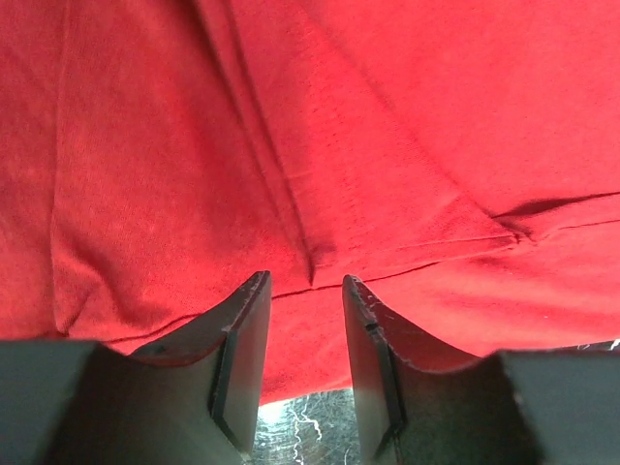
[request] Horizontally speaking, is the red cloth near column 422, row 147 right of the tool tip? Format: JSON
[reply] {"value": true}
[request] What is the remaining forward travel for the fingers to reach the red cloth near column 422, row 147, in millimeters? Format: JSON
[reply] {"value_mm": 55}
